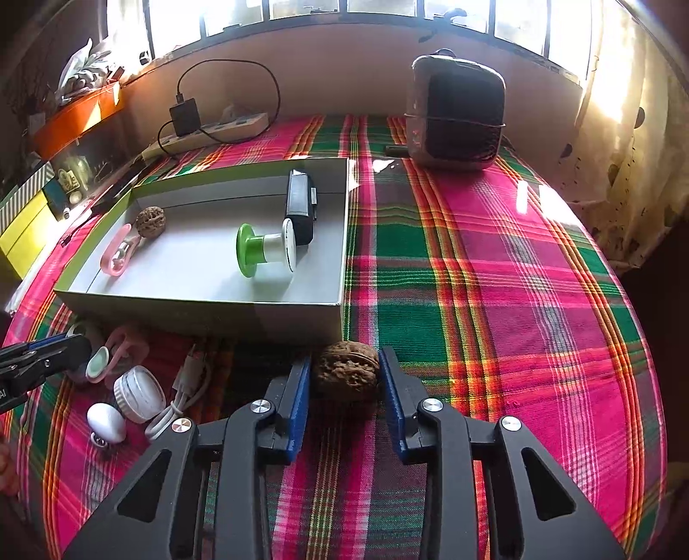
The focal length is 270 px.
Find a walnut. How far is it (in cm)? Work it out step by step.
Position in the image: (345, 370)
Opposite edges: (313, 368), (377, 373)
Size in pixels = √((377 - 313)² + (373 - 368)²) = 64 px
Real size ≈ 2.7 cm
Distance from the camera = focal length × real size / size in pixels = 270 × 2.7 / 64 = 11.4 cm
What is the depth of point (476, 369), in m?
0.12
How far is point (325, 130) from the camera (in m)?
0.36
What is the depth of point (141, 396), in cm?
9.3
